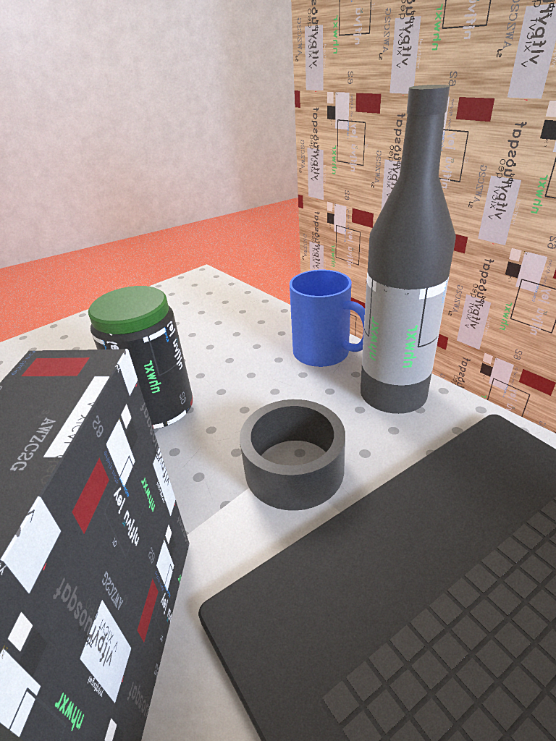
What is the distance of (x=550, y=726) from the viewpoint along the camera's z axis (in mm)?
258

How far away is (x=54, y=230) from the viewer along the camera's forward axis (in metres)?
2.91

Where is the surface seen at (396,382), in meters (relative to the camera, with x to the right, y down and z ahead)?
(0.123, 0.012, 0.467)

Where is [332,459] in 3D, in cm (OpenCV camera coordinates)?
(4.6, 7.6, 38.2)

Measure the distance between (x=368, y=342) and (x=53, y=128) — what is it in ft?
9.65

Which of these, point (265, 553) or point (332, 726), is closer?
point (332, 726)

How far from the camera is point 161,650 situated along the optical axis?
1.015 feet

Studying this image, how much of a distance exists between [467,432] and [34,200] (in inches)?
121.25

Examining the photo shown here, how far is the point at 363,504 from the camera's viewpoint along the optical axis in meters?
0.39

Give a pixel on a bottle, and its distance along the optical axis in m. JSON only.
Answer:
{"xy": [409, 265], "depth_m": 0.390}

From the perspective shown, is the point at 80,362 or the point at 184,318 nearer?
the point at 80,362

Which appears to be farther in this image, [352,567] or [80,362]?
[352,567]

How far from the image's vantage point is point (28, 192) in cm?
273.5

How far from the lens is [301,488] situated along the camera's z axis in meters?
0.38

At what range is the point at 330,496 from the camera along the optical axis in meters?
0.41

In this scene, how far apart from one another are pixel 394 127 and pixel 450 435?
51.9cm

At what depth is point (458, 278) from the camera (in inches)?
29.32

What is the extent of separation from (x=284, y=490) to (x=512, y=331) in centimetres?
51.9
